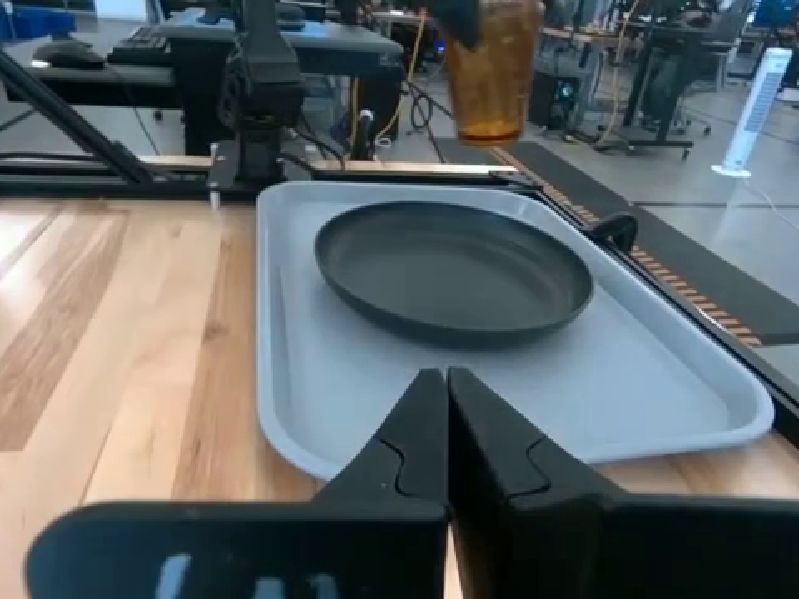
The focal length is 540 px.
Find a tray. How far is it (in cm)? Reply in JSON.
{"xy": [630, 388], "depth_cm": 36.8}
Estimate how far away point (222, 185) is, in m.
0.64
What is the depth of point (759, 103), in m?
3.66
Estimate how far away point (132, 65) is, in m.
1.15
